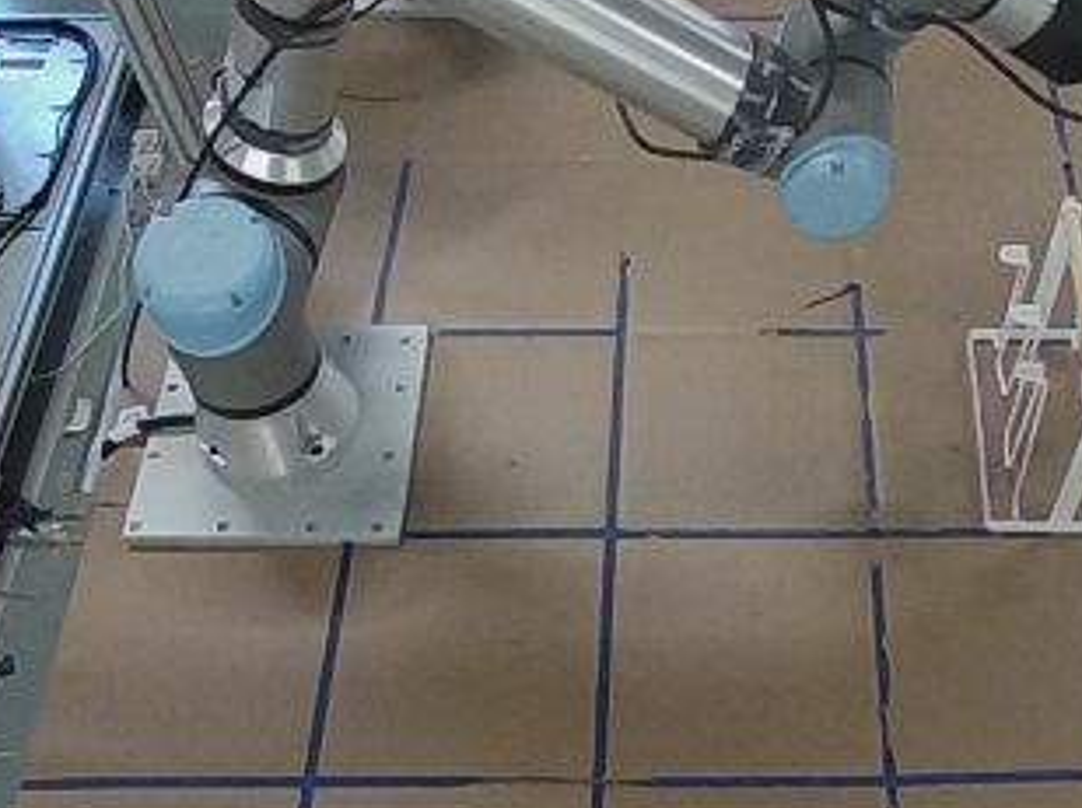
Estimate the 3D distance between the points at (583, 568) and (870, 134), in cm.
47.0
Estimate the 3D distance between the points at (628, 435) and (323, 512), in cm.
29.0
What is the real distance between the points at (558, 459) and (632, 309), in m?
0.197
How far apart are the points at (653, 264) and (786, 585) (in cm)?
40.6
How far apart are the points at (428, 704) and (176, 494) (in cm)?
32.4
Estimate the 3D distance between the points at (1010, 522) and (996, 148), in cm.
49.0
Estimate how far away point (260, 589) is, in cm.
115.5
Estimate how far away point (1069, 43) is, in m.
0.918
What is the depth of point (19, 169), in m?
2.336
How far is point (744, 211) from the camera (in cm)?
138.1
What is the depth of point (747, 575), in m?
1.157
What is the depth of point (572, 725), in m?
1.086
